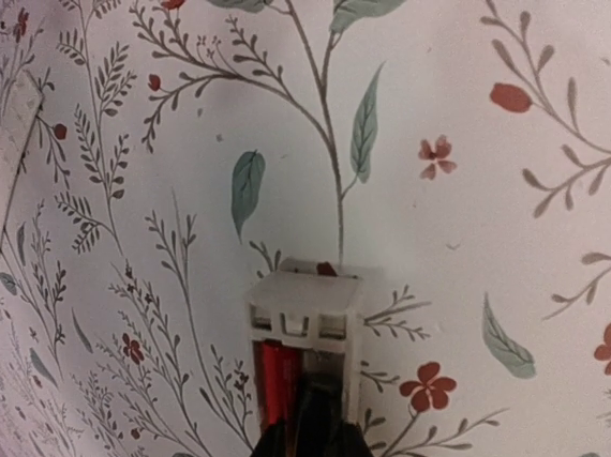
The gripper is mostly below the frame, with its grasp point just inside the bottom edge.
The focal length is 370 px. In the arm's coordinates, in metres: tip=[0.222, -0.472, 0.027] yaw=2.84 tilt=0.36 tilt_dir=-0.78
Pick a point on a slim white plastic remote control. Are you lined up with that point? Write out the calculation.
Slim white plastic remote control: at (13, 161)
Going straight down, the gripper lands at: (335, 389)
Error right in the image ≈ -0.169 m
Error up in the image ≈ 0.083 m
Image right, in the arm's axes = (cos(yaw), sin(yaw)) = (cos(2.84), sin(2.84)) = (-0.955, 0.297)
Image up, in the arm's axes = (-sin(yaw), cos(yaw)) = (-0.297, -0.955)
Move = error right × image right + error up × image up = -0.169 × (-0.955, 0.297) + 0.083 × (-0.297, -0.955) = (0.137, -0.129) m
Target = tip + move = (0.222, -0.472) + (0.137, -0.129) = (0.359, -0.601) m
Distance to move = √(0.137² + (-0.129)²) = 0.188 m
Lined up (within 0.02 m)? 0.188 ≥ 0.02, so no
